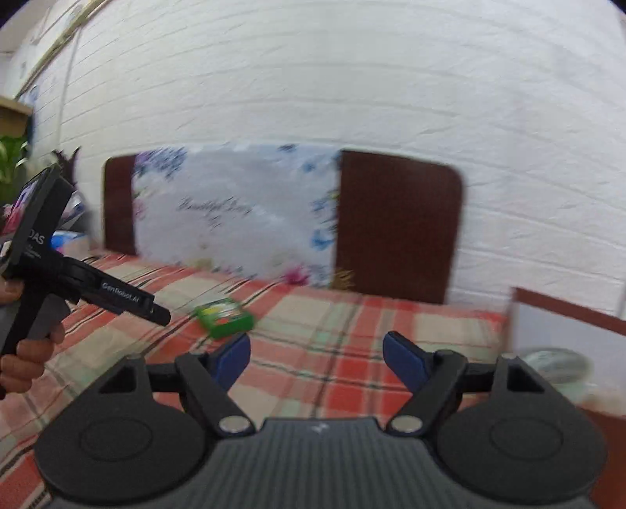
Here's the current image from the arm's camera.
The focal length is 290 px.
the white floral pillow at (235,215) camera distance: 19.5 inches
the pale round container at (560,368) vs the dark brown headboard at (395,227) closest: the pale round container
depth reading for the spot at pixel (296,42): 15.8 inches
